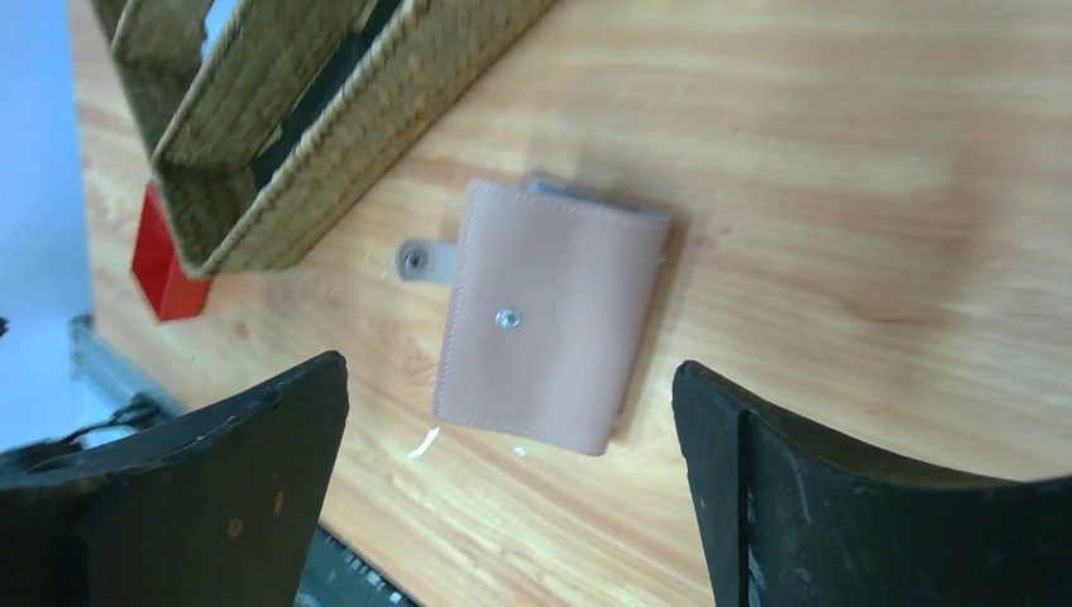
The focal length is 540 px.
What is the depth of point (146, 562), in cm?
7.2
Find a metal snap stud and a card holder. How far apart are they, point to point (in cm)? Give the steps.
Metal snap stud: pixel (507, 319), depth ≈ 21.8 cm
Card holder: pixel (556, 259), depth ≈ 20.7 cm
Gap across the image ≈ 3.0 cm
Depth gap = 21.8 − 20.7 = 1.1 cm
Straight-line distance = √(gap across the image² + depth gap²) = √(3.0² + 1.1²) = 3.2 cm
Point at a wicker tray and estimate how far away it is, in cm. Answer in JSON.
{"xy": [277, 125], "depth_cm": 35.4}
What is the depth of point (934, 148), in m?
0.162
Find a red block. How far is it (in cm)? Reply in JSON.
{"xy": [176, 294], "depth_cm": 43.0}
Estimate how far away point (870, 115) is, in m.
0.170
